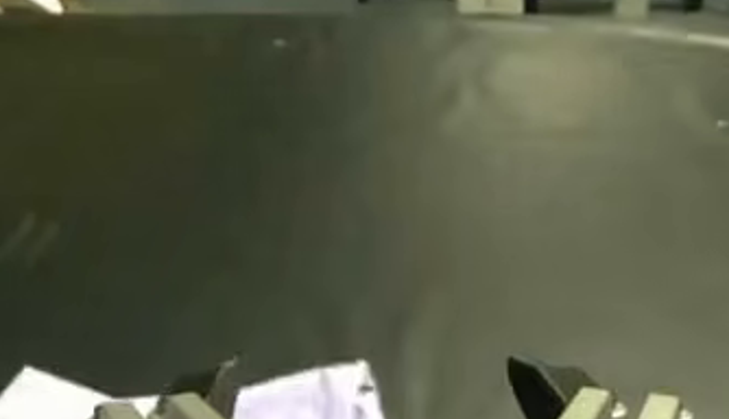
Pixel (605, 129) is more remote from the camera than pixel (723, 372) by 12 cm.
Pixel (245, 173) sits 40 cm from the camera.
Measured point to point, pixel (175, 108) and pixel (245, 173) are 9 cm apart.
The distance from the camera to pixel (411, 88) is 45 cm.
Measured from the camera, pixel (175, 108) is 45 cm away.
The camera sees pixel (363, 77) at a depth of 47 cm.
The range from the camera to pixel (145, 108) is 45 cm.
